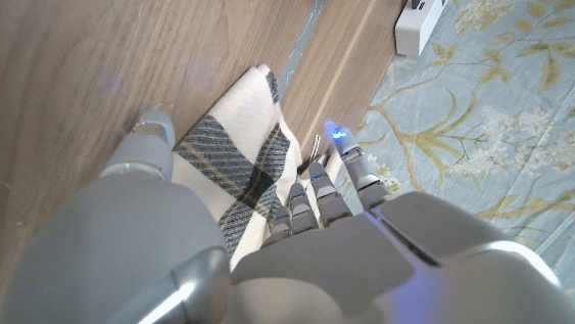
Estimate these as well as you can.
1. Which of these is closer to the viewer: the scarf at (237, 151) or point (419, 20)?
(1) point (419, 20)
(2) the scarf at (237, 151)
2
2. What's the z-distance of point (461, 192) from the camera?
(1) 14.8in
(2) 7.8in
1
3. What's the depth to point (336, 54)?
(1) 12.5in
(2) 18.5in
1
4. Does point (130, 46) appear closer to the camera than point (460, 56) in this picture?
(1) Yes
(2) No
1
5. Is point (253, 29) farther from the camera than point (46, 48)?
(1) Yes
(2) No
1
